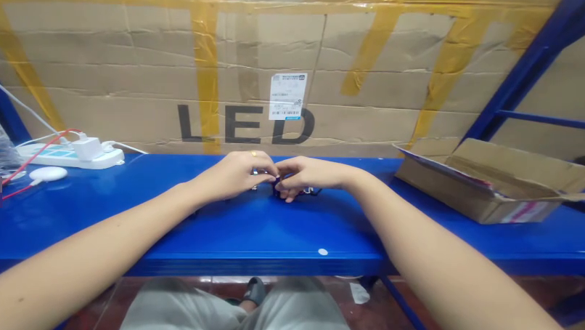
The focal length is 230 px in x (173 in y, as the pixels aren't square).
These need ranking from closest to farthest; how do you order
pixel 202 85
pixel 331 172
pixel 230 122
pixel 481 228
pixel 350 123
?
pixel 331 172, pixel 481 228, pixel 202 85, pixel 230 122, pixel 350 123

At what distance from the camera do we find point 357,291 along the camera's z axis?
42.88 inches

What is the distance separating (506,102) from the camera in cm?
65.7

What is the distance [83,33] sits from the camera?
369 mm

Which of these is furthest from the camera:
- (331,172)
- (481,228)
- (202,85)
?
(202,85)

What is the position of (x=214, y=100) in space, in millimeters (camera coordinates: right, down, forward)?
(-180, -194, 505)

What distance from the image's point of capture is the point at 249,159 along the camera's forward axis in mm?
309

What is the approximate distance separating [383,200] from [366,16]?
17.83 inches

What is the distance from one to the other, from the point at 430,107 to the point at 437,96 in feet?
0.117

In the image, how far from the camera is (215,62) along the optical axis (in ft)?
1.501

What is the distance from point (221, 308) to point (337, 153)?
0.678 m

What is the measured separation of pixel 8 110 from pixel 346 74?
0.755 m

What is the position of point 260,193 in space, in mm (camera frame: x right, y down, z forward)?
(-60, 67, 407)

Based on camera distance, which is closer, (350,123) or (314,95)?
(314,95)

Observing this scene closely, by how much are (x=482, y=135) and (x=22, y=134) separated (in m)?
1.129

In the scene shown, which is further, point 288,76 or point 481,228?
point 288,76

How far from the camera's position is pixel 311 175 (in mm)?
343

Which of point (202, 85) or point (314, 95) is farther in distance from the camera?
point (314, 95)

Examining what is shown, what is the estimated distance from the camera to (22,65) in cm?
36.4

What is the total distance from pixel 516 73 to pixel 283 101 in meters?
0.497

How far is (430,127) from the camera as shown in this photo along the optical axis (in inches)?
26.85

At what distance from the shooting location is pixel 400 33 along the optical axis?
51.4 centimetres

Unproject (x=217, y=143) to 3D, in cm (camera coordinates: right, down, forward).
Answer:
(-19.5, -7.6, 57.1)
